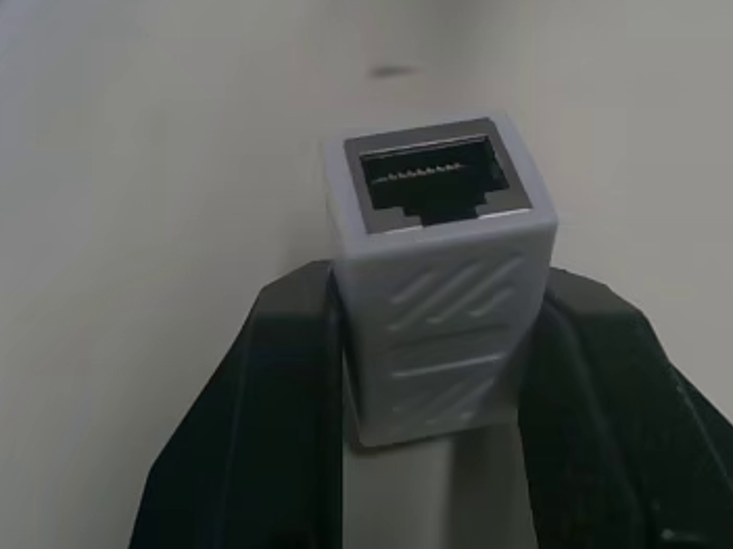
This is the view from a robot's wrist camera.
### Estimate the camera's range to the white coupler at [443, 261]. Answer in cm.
~7.9cm

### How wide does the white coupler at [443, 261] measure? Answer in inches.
~0.8in

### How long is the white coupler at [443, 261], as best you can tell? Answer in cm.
~3.5cm

